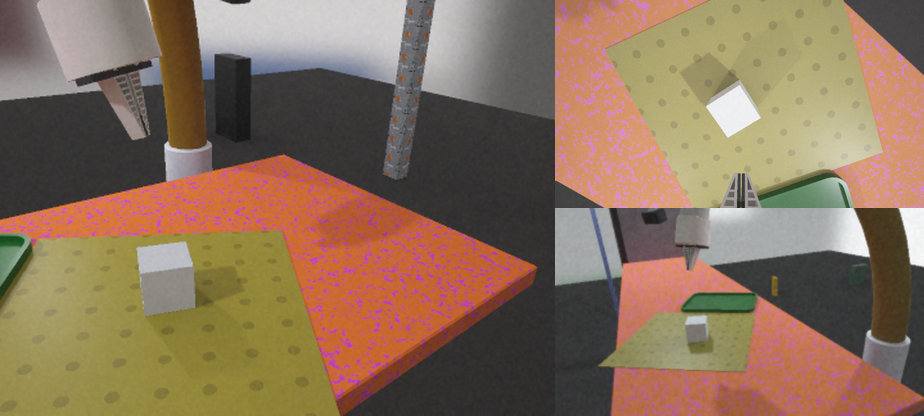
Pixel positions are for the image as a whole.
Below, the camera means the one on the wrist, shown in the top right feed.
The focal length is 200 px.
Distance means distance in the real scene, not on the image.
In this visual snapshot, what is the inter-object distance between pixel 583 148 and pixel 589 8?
0.22 metres

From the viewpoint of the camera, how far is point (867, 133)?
1.032 feet

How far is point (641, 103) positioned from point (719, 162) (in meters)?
0.16

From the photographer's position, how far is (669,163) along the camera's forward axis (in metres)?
0.33

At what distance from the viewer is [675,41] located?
0.28 meters

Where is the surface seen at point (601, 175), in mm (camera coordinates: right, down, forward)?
(-236, 123, 336)

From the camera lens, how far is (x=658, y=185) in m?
0.34

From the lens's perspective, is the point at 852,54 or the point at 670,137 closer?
the point at 852,54

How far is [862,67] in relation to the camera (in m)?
0.29

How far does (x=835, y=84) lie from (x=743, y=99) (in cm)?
14.9

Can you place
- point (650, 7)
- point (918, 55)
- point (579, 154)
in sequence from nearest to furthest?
point (650, 7) → point (579, 154) → point (918, 55)

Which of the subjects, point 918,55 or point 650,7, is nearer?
point 650,7

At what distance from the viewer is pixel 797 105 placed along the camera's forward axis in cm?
30.3

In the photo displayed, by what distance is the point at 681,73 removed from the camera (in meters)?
0.29

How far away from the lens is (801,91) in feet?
0.98

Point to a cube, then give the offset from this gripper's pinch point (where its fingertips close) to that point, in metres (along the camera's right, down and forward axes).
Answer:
[733, 108], offset (-0.009, -0.044, 0.121)

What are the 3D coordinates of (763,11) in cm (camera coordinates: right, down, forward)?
(3.2, -12.7, 27.1)

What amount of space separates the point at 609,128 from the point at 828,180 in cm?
36.5
